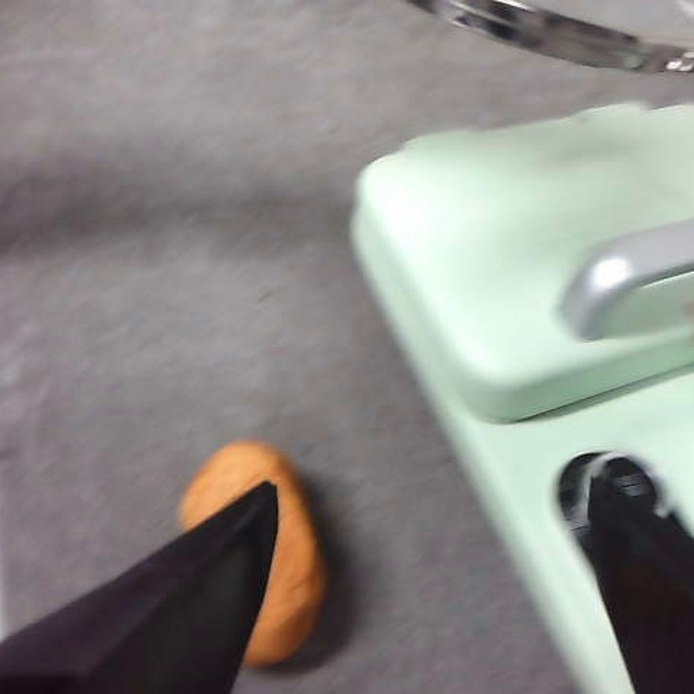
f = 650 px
How far forward must the end effector still travel before its fingertips come level with the potatoes near (294,583)?
approx. 0.109 metres

Homework: given the wrist camera view, must the robot's hand move up or down to point directly at the potatoes near (294,583)?
down

lateral offset of the potatoes near (294,583) from the gripper fingers?
0.057 metres to the left

